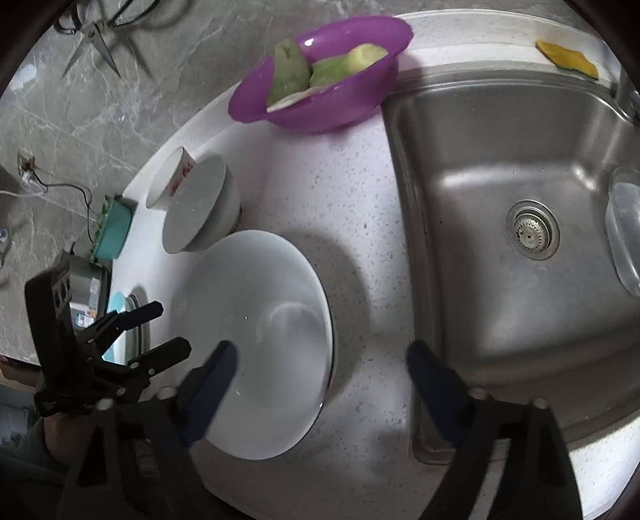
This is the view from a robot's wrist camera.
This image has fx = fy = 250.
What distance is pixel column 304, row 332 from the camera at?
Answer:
That's 0.198 m.
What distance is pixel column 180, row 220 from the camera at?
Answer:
That's 0.233 m.
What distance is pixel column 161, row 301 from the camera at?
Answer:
That's 0.323 m.
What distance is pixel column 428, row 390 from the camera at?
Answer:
That's 0.084 m.
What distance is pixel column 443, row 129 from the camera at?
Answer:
That's 0.273 m.
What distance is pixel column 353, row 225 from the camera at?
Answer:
That's 0.203 m.
